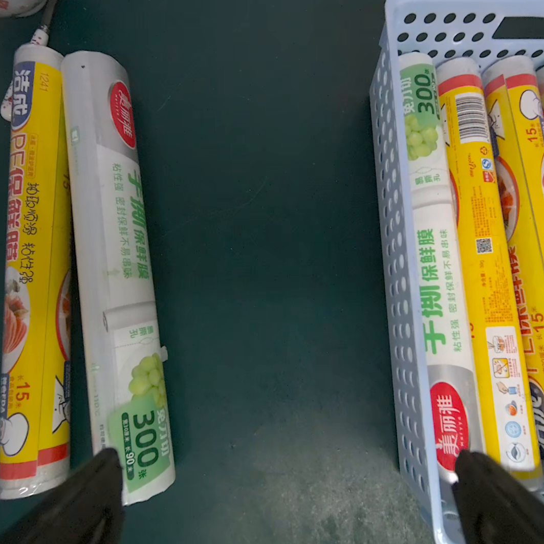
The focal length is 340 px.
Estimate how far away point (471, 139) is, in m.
0.261
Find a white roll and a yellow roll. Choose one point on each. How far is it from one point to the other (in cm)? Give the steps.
White roll: at (120, 277), depth: about 23.2 cm
Yellow roll: at (33, 277), depth: about 23.9 cm
Gap in the image plane: about 6.4 cm
Depth gap = 23.9 - 23.2 = 0.7 cm
Straight-line distance = sqrt(gap in the image plane^2 + depth gap^2) = sqrt(6.4^2 + 0.7^2) = 6.4 cm
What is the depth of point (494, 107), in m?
0.280
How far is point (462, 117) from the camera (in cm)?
26.4
